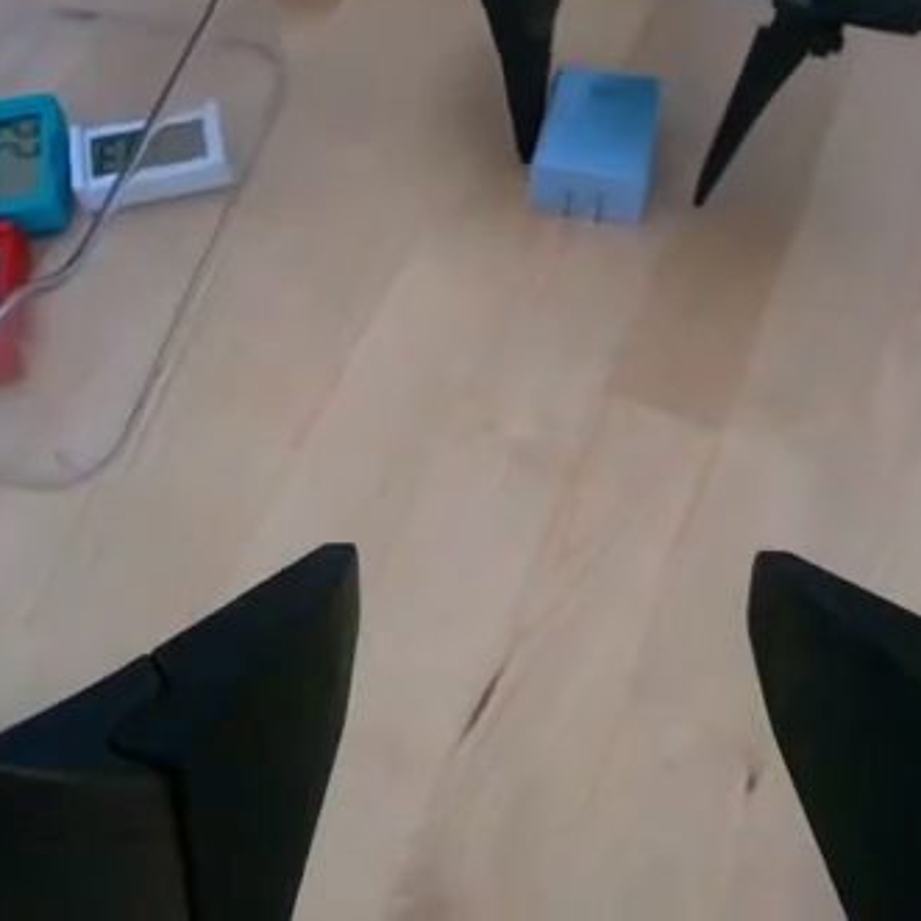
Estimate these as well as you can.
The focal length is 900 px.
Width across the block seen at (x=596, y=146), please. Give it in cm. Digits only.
4.6
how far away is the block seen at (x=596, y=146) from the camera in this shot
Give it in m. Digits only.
0.361
